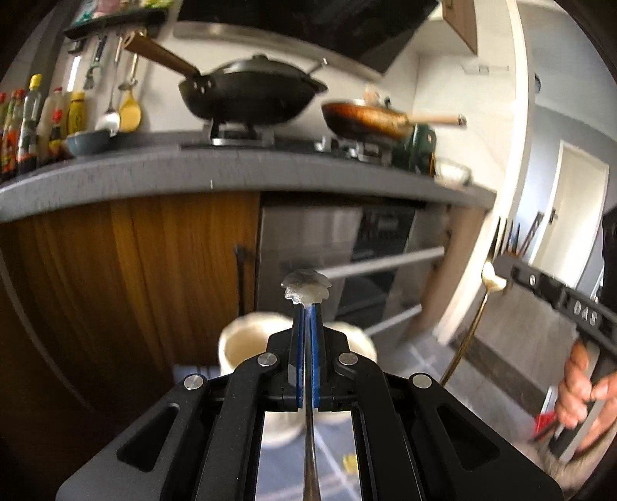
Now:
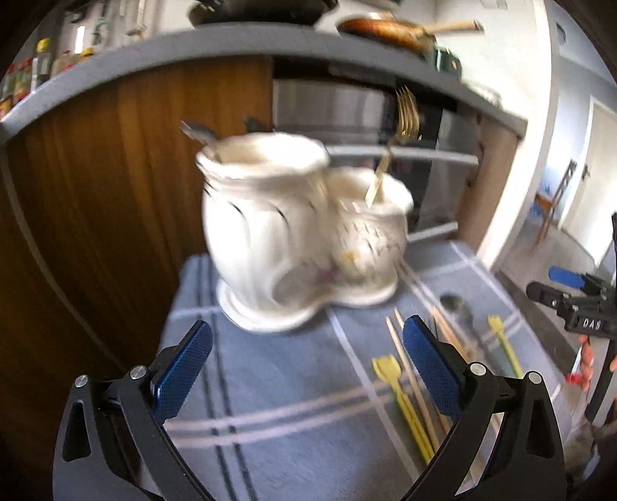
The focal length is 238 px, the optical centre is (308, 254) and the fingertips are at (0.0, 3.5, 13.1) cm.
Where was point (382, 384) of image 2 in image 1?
[350, 472]
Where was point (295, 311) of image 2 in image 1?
[287, 429]
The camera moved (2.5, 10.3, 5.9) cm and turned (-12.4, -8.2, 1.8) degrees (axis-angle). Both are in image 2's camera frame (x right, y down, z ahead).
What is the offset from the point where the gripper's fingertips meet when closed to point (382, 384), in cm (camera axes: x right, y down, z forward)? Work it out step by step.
Match in image 1: (350, 472)
Lens distortion: too large to triangulate
Estimated depth ≈ 17.3 cm
Right of the camera ≈ 6.2 cm
Down from the camera ≈ 11.0 cm
From the fingertips = (right, down, depth) − fingertips = (6.2, 11.0, 17.3) − (0.0, 3.5, 13.1) = (6.2, 7.5, 4.2) cm
Between the fingers? no
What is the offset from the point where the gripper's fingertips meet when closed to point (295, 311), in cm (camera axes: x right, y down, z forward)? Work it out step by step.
Match in image 1: (287, 429)
Lens distortion: too large to triangulate
Estimated depth ≈ 19.9 cm
Right of the camera = (x − centre x) × depth ÷ focal length = (295 − 308) × 19.9 ÷ 238 = -1.1 cm
Down from the camera = (y − centre y) × depth ÷ focal length = (311 − 254) × 19.9 ÷ 238 = 4.8 cm
From the fingertips = (right, down, depth) − fingertips = (-1.1, 4.8, 19.9) − (0.0, 3.5, 13.1) = (-1.1, 1.3, 6.8) cm
Between the fingers? no
